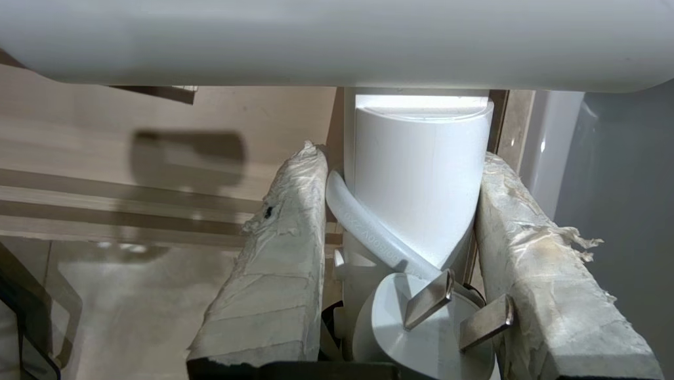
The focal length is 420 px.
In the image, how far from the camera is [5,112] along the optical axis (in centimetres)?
57.7

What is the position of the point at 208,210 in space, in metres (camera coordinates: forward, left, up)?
(0.673, 0.201, -0.031)

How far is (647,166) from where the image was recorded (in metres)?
0.935

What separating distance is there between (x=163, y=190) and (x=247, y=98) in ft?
0.645

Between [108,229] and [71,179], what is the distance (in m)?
0.152

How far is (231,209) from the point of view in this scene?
0.711 metres

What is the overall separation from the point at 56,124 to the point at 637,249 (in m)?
1.173

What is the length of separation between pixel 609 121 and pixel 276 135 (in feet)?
2.691

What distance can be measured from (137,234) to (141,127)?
0.194m

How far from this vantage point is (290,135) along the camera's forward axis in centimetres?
74.3

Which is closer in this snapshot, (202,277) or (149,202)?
(149,202)

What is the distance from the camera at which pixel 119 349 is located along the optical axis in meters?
0.931

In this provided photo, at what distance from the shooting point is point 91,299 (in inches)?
34.97

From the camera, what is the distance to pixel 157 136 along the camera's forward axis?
0.658 meters

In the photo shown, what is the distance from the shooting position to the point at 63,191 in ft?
1.954

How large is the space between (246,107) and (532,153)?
1.469ft

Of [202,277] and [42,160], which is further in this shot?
[202,277]

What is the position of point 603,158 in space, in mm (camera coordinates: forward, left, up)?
(1017, -669, 79)

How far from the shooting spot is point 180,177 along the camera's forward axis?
68.1 cm

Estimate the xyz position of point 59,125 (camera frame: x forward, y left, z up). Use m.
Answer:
(0.604, 0.385, 0.089)
